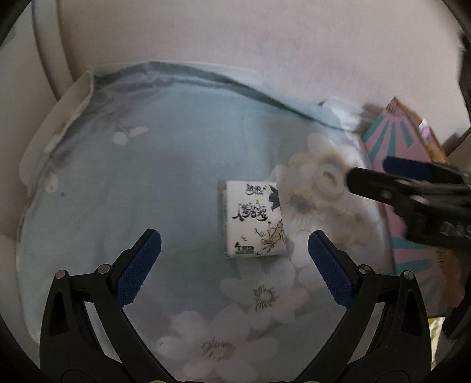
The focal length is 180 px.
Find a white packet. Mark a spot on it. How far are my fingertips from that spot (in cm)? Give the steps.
Where the fingertips would meet: at (235, 234), depth ≈ 13.1 cm
White packet: at (253, 219), depth ≈ 14.2 cm
Ahead = object depth − fingertip depth = 14.2 − 13.1 = 1.1 cm
Right of the fingertips ≈ 1.4 cm
Down from the fingertips ≈ -0.9 cm
Total distance = √(ahead² + right² + down²) = √(1.1² + 1.4² + (-0.9)²) = 2.0 cm
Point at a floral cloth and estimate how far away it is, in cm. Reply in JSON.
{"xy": [118, 182], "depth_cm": 13.4}
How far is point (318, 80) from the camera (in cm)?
21.0
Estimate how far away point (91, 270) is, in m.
0.097
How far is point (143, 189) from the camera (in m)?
0.136
